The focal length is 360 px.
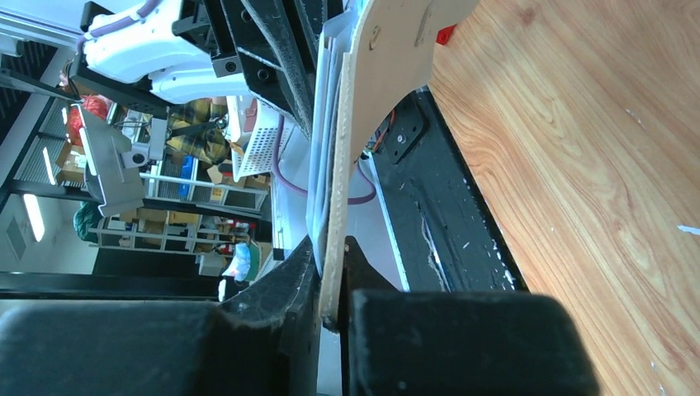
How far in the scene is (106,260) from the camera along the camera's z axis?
432.7 centimetres

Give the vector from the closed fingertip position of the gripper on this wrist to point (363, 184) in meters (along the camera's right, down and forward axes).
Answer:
(0.030, -0.034, 0.347)

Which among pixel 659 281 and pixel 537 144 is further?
pixel 537 144

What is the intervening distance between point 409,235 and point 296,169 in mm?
467

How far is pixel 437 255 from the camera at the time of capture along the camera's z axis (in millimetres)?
347

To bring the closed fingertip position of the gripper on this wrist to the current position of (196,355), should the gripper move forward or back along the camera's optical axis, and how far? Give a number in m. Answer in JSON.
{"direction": "back", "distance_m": 0.114}

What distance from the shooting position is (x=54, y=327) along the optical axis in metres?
0.03

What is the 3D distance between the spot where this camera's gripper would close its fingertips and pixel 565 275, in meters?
0.18

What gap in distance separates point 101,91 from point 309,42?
40.6cm

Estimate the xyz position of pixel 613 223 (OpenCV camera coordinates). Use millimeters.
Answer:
(163, 17, 213)

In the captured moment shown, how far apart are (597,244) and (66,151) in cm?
497.0

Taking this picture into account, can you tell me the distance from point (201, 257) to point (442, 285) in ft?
15.92

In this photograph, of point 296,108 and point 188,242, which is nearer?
point 296,108

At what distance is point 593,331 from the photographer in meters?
0.21

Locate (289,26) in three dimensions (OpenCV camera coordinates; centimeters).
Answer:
(-2.4, -7.0, 14.7)

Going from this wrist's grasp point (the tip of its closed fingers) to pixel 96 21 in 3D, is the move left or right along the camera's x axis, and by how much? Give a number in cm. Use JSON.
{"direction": "left", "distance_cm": 26.5}

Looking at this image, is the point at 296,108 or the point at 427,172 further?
the point at 427,172

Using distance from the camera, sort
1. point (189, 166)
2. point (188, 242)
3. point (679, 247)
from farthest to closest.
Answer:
point (188, 242) > point (189, 166) > point (679, 247)

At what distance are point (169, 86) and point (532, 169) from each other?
16.41 inches

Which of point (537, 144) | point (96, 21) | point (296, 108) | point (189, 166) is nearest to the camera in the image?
point (296, 108)

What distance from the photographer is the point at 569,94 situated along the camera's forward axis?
9.84 inches

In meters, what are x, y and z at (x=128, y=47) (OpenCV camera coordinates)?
(-0.222, -0.151, 0.357)

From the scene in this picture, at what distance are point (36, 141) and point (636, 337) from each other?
5.17 metres

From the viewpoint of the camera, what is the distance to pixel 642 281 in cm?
19.6

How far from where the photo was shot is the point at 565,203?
242mm

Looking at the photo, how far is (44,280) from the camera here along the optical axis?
3.77m

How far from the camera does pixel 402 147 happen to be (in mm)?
421
